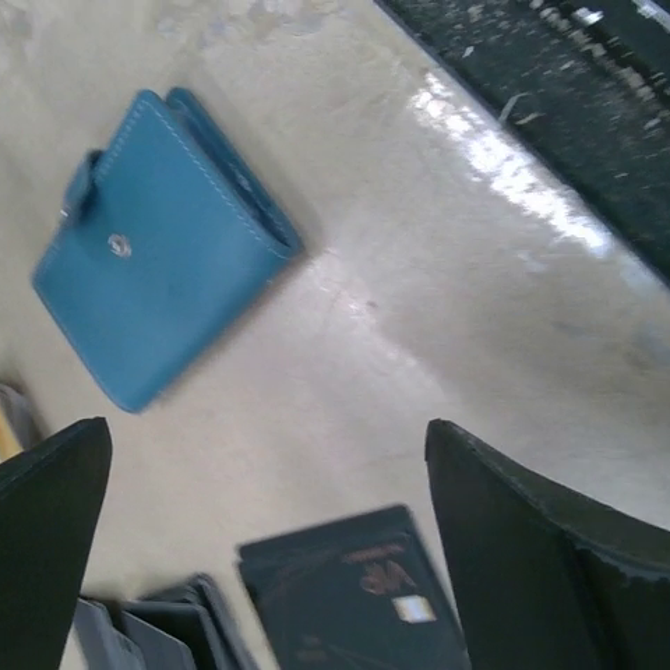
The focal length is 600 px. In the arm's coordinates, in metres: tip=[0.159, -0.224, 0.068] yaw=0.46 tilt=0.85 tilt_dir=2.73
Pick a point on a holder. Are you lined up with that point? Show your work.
Holder: at (165, 244)
Where the gripper would land if lowered vertically: (380, 382)
Offset right in the image ≈ -0.073 m
Offset up in the image ≈ 0.041 m
Image right, in the arm's axes = (cos(yaw), sin(yaw)) = (cos(0.46), sin(0.46)) = (0.896, 0.444)
Image up, in the arm's axes = (-sin(yaw), cos(yaw)) = (-0.444, 0.896)
Move = offset right × image right + offset up × image up = -0.073 × (0.896, 0.444) + 0.041 × (-0.444, 0.896) = (-0.084, 0.004) m
New position = tip + move = (0.159, -0.224) + (-0.084, 0.004) = (0.075, -0.220) m
Distance to move = √((-0.084)² + 0.004²) = 0.084 m
Lined up (within 0.02 m)? 0.084 ≥ 0.02, so no
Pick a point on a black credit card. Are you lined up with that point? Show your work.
Black credit card: at (353, 593)
Where the gripper would land if lowered vertically: (380, 382)
Offset right in the image ≈ -0.006 m
Offset up in the image ≈ -0.081 m
Image right, in the arm's axes = (cos(yaw), sin(yaw)) = (cos(0.46), sin(0.46)) = (0.896, 0.444)
Image up, in the arm's axes = (-sin(yaw), cos(yaw)) = (-0.444, 0.896)
Move = offset right × image right + offset up × image up = -0.006 × (0.896, 0.444) + (-0.081) × (-0.444, 0.896) = (0.031, -0.075) m
New position = tip + move = (0.159, -0.224) + (0.031, -0.075) = (0.190, -0.299) m
Distance to move = √(0.031² + (-0.075)²) = 0.081 m
Lined up (within 0.02 m)? 0.081 ≥ 0.02, so no
